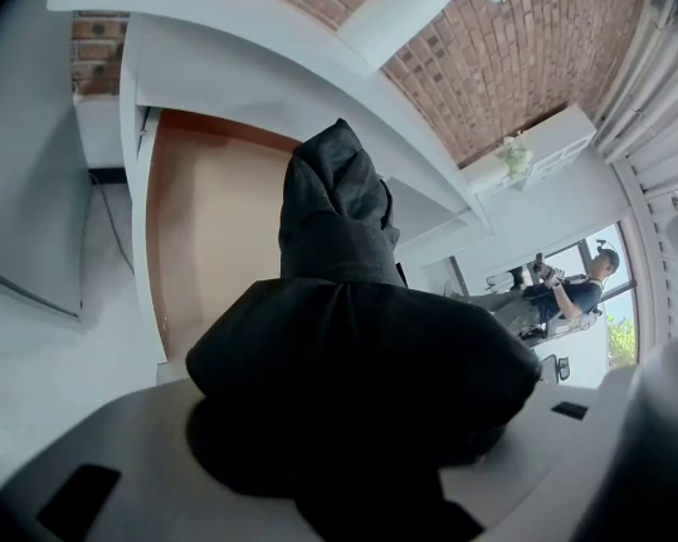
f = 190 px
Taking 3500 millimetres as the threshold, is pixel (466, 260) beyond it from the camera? No.
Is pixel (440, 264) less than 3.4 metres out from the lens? Yes.
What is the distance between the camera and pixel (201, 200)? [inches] 8.9 inches.
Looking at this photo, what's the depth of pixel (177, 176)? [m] 0.196 metres.
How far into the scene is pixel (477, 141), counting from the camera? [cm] 103.5 centimetres.
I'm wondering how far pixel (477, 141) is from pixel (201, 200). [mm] 1694 millimetres.
